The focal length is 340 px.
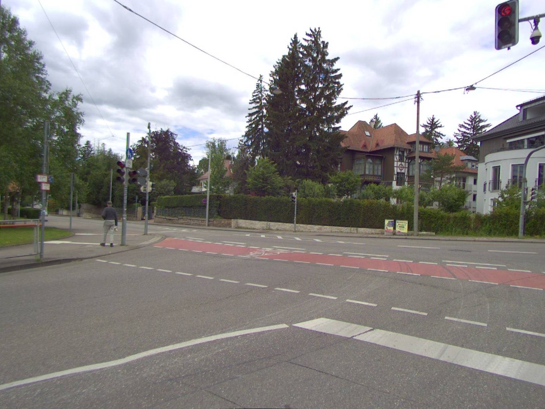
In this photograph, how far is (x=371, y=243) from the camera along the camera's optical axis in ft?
46.5

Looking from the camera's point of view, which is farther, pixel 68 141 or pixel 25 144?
pixel 68 141

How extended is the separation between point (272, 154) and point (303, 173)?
4.50 metres

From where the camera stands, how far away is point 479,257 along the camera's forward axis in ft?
34.2

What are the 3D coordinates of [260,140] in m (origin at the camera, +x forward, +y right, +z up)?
(58.50, -2.18, 10.65)

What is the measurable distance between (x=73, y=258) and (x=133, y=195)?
44134 mm

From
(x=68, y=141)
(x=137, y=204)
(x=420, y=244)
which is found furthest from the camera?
(x=137, y=204)

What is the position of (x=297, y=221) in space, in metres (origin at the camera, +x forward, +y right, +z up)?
(29.39, 2.13, -1.44)

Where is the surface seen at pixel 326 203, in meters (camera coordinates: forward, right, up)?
(28.66, 4.60, 0.10)

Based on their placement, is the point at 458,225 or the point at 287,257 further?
the point at 458,225

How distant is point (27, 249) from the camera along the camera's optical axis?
33.2 feet

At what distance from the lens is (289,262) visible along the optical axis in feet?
29.0

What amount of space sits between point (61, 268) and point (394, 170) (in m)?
50.0

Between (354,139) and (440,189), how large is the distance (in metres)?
23.2

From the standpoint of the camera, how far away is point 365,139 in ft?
189

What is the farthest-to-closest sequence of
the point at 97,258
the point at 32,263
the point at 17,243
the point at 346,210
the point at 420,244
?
the point at 346,210, the point at 420,244, the point at 17,243, the point at 97,258, the point at 32,263

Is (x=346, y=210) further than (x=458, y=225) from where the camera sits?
Yes

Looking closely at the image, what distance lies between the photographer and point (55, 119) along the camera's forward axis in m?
19.8

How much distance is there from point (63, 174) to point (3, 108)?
164 inches

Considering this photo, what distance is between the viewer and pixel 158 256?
9941mm

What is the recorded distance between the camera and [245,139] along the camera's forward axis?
198ft

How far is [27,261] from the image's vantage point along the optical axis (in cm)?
835

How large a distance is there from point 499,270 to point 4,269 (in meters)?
11.9
